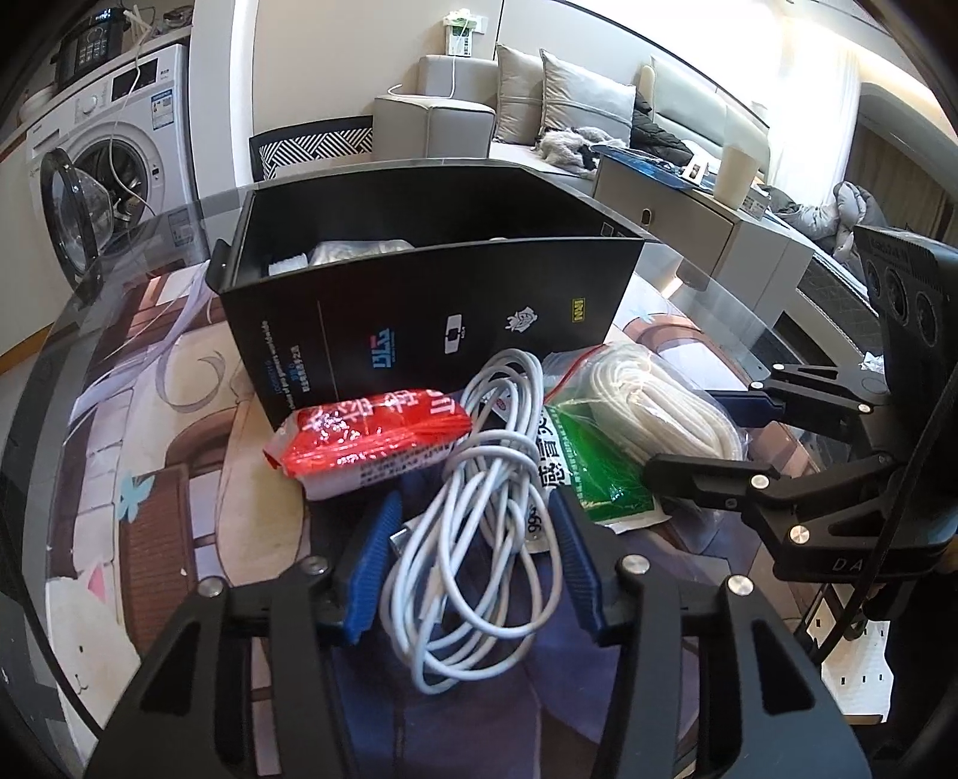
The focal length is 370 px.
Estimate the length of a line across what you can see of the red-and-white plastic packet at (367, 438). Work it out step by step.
Actual span ≈ 2.4 cm
Endpoints: (356, 399), (380, 480)
Apparent span = √((380 − 356)² + (480 − 399)²) = 84 px
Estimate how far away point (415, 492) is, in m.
0.136
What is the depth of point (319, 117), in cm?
109.8
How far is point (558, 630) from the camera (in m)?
0.106
